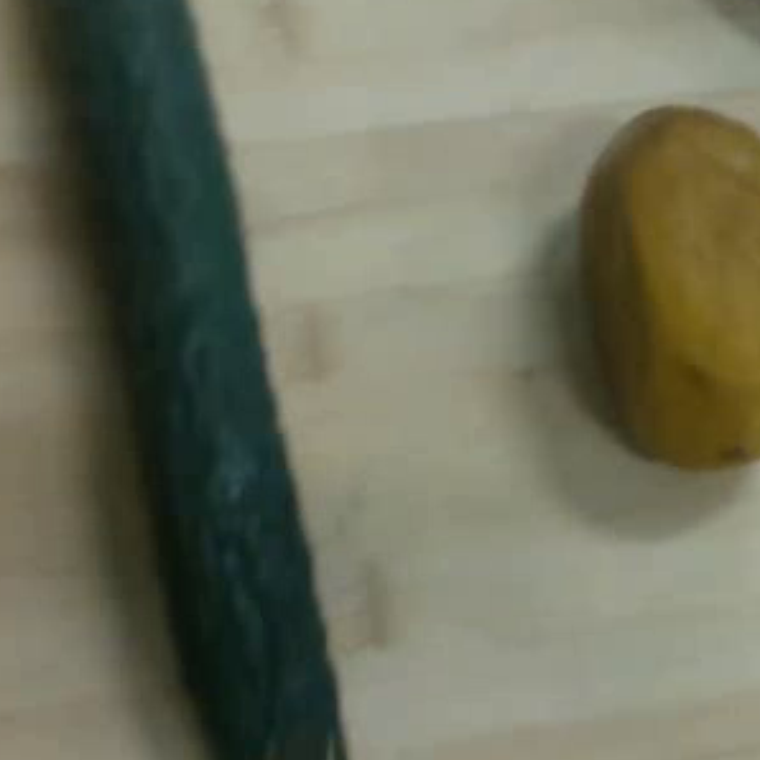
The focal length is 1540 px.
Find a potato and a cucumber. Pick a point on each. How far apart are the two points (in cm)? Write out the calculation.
Potato: at (705, 286), depth: about 36.3 cm
Cucumber: at (190, 396), depth: about 35.3 cm
Gap in the image plane: about 12.3 cm
Depth gap = 36.3 - 35.3 = 1.0 cm
Straight-line distance = sqrt(gap in the image plane^2 + depth gap^2) = sqrt(12.3^2 + 1.0^2) = 12.3 cm
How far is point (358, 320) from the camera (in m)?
0.415
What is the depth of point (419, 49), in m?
0.446
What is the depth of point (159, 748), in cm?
36.9
